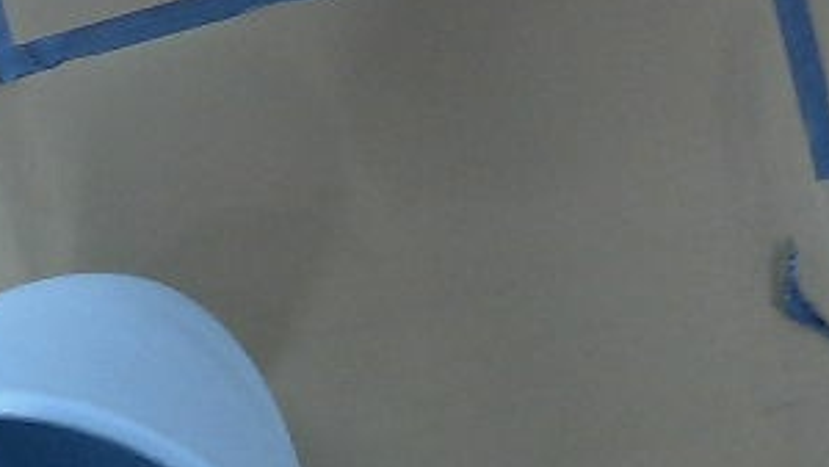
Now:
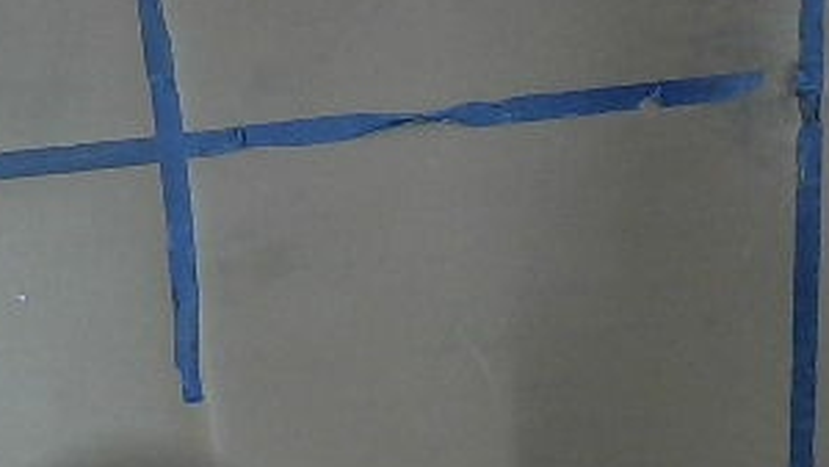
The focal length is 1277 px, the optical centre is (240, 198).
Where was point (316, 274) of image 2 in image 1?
out of view
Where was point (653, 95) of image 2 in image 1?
out of view
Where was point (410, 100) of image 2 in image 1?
out of view
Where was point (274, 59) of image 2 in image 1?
out of view
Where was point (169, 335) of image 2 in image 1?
out of view
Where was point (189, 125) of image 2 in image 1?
out of view
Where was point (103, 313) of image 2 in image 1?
out of view
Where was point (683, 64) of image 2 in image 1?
out of view
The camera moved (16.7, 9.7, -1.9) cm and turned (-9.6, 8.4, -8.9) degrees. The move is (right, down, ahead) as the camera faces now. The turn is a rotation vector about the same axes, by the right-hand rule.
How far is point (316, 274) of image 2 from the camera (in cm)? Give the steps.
Same point in image 1: out of view, so can't triangulate
Depth: about 47.9 cm
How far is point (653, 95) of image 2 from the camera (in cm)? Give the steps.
Same point in image 1: out of view, so can't triangulate
Depth: about 46.8 cm
